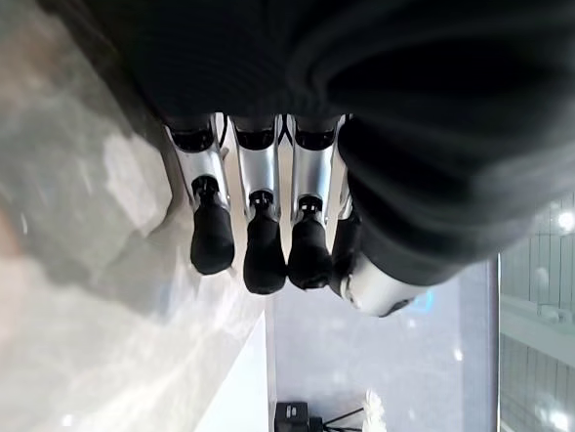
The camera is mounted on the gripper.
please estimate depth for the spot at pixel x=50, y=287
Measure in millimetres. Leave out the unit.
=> 66
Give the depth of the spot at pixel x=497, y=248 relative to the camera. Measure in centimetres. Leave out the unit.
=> 6.6
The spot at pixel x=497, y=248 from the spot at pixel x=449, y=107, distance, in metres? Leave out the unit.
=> 0.037
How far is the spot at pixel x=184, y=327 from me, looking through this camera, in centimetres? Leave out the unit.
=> 13.0
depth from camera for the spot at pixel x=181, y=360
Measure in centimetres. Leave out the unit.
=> 12.7
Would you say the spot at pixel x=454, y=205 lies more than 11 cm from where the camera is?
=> no
